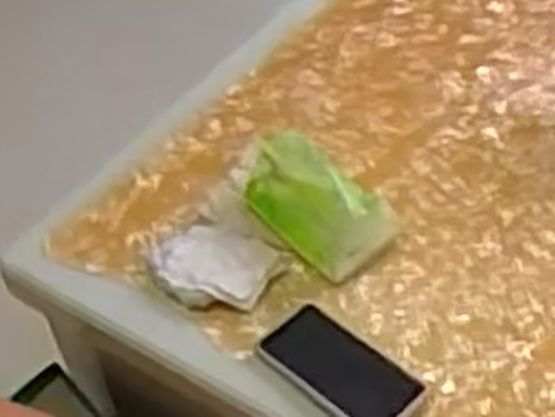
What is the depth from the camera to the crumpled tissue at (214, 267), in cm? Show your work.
Edge pixels: (147, 264), (279, 264)
Real span parallel to the image plane ≈ 13.3 cm
Span in the image = 279 − 147 = 132 px
Focal length ≈ 1160 px
Depth = focal length × real span / span in the image = 1160 × 13.3 / 132 = 116.9 cm
